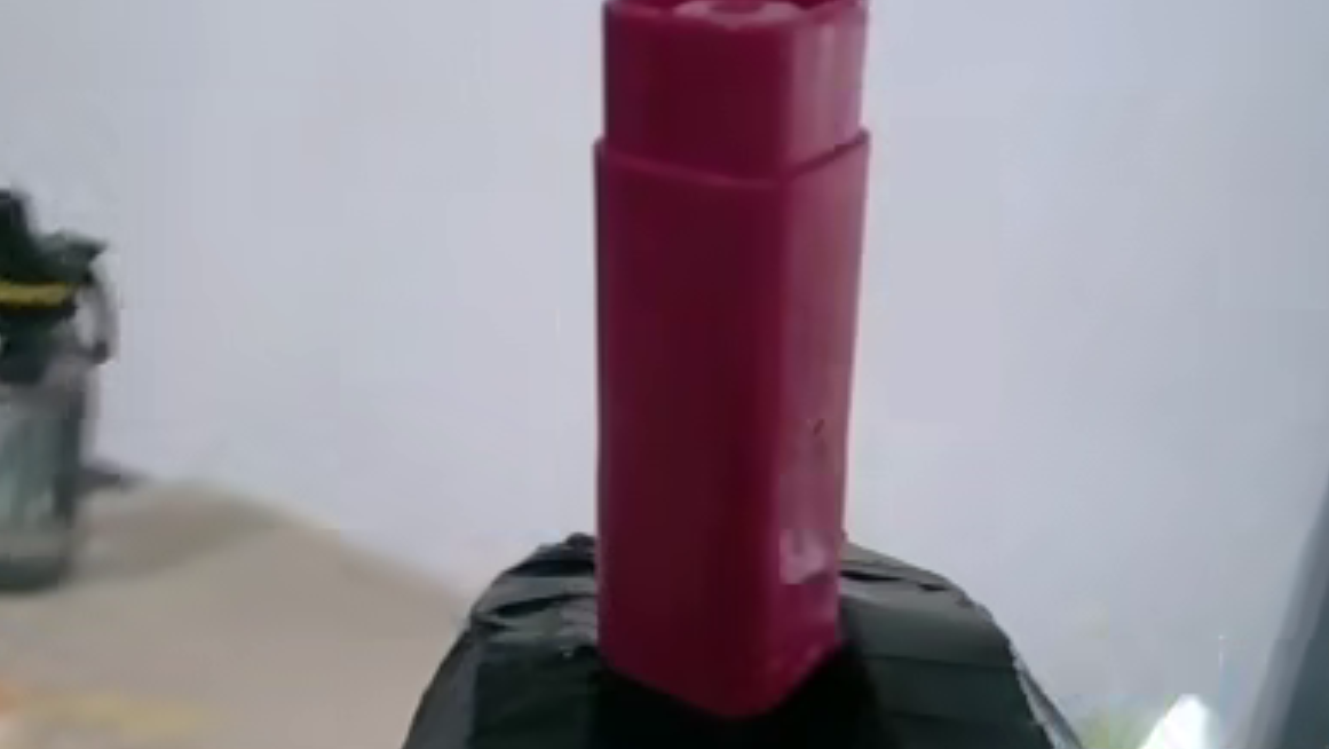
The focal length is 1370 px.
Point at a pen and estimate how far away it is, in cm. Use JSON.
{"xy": [733, 455], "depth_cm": 6.6}
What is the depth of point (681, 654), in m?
0.071
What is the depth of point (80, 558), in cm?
75.3
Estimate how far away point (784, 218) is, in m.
0.063
